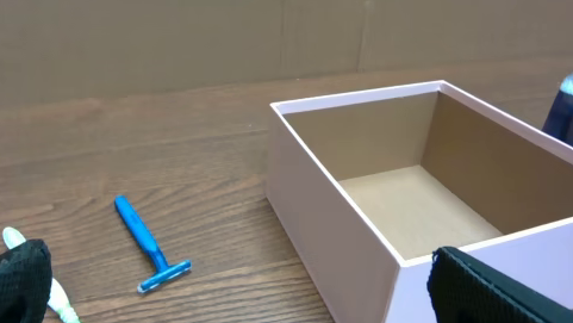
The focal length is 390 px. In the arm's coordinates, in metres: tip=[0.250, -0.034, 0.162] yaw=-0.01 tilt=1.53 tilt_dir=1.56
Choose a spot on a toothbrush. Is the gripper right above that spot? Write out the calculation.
Toothbrush: at (12, 236)
Spot straight below the gripper: below the picture
Gap right in the picture ≈ -0.198 m
Gap up in the picture ≈ 0.176 m
Picture right, in the arm's axes = (cos(yaw), sin(yaw)) = (cos(-0.01), sin(-0.01)) = (1.000, -0.010)
Picture up, in the arm's axes = (-sin(yaw), cos(yaw)) = (0.010, 1.000)
Move = gap right × picture right + gap up × picture up = -0.198 × (1.000, -0.010) + 0.176 × (0.010, 1.000) = (-0.196, 0.178) m
Target = tip + move = (0.250, -0.034) + (-0.196, 0.178) = (0.054, 0.144) m
Distance to move = √((-0.196)² + 0.178²) = 0.265 m
Lined up (within 0.02 m)? 0.265 ≥ 0.02, so no
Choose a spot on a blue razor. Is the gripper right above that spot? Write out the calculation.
Blue razor: at (168, 272)
Spot straight below the gripper: below the picture
Gap right in the picture ≈ -0.055 m
Gap up in the picture ≈ 0.136 m
Picture right, in the arm's axes = (cos(yaw), sin(yaw)) = (cos(-0.01), sin(-0.01)) = (1.000, -0.010)
Picture up, in the arm's axes = (-sin(yaw), cos(yaw)) = (0.010, 1.000)
Move = gap right × picture right + gap up × picture up = -0.055 × (1.000, -0.010) + 0.136 × (0.010, 1.000) = (-0.054, 0.137) m
Target = tip + move = (0.250, -0.034) + (-0.054, 0.137) = (0.196, 0.103) m
Distance to move = √((-0.054)² + 0.137²) = 0.147 m
Lined up (within 0.02 m)? 0.147 ≥ 0.02, so no
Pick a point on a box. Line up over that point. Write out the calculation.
Box: at (412, 173)
Spot straight below the gripper: below the picture
Gap right in the picture ≈ 0.185 m
Gap up in the picture ≈ 0.276 m
Picture right, in the arm's axes = (cos(yaw), sin(yaw)) = (cos(-0.01), sin(-0.01)) = (1.000, -0.010)
Picture up, in the arm's axes = (-sin(yaw), cos(yaw)) = (0.010, 1.000)
Move = gap right × picture right + gap up × picture up = 0.185 × (1.000, -0.010) + 0.276 × (0.010, 1.000) = (0.188, 0.274) m
Target = tip + move = (0.250, -0.034) + (0.188, 0.274) = (0.438, 0.240) m
Distance to move = √(0.188² + 0.274²) = 0.332 m
Lined up to begin with (within 0.02 m)? 0.332 ≥ 0.02, so no
